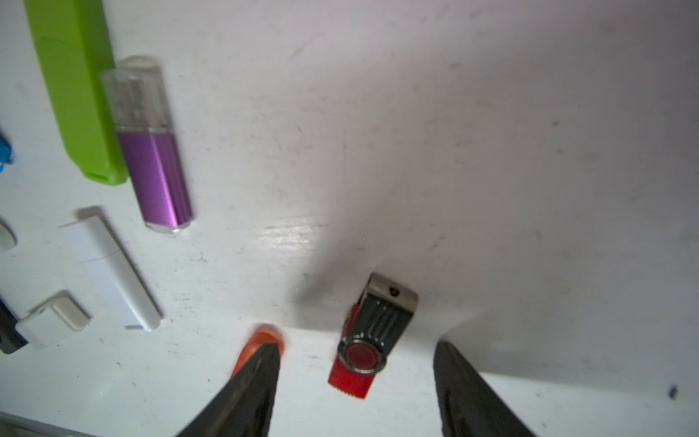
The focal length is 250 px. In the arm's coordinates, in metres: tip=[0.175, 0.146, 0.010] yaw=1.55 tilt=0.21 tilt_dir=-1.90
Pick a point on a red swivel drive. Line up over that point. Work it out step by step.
Red swivel drive: at (373, 332)
Where the gripper would land: (350, 357)
Offset right in the picture ≈ 0.009 m
Offset up in the picture ≈ 0.016 m
Picture right, in the arm's axes = (cos(yaw), sin(yaw)) = (cos(1.55), sin(1.55)) = (0.021, 1.000)
Picture up, in the arm's axes = (-sin(yaw), cos(yaw)) = (-1.000, 0.021)
Move = offset right × picture right + offset up × picture up = 0.009 × (0.021, 1.000) + 0.016 × (-1.000, 0.021) = (-0.016, 0.009) m
New position = tip + move = (0.175, 0.146) + (-0.016, 0.009) = (0.159, 0.155) m
Distance to move = √((-0.016)² + 0.009²) = 0.018 m
Lined up before the move (within 0.02 m)? 0.018 < 0.02, so yes
